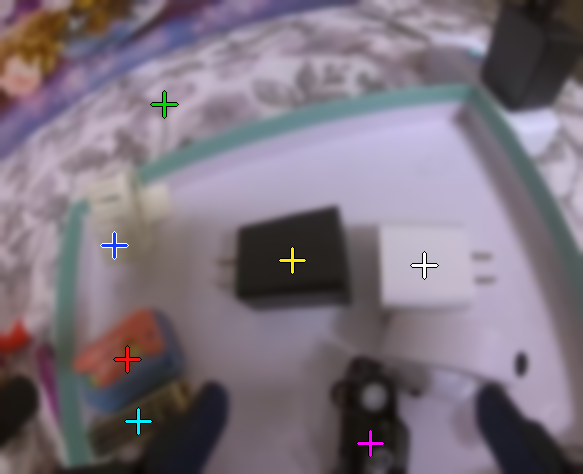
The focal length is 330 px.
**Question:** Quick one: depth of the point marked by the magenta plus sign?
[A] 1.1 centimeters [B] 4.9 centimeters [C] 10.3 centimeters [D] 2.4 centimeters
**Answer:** C

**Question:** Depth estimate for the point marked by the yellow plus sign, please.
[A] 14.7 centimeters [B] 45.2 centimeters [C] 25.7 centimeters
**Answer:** A

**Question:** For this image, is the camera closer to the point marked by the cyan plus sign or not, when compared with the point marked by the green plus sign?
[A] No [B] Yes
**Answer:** B

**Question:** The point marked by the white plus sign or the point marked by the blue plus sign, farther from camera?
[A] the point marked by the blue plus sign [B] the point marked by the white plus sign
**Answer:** A

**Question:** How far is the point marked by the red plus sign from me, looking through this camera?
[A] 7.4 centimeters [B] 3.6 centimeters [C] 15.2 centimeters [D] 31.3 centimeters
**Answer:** C

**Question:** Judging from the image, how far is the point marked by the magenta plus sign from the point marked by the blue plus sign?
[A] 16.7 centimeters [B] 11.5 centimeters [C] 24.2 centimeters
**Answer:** A

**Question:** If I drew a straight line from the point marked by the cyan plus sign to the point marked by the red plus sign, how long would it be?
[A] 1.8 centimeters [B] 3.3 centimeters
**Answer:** B

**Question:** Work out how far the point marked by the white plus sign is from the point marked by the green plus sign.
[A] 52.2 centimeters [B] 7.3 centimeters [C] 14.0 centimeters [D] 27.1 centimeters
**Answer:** D

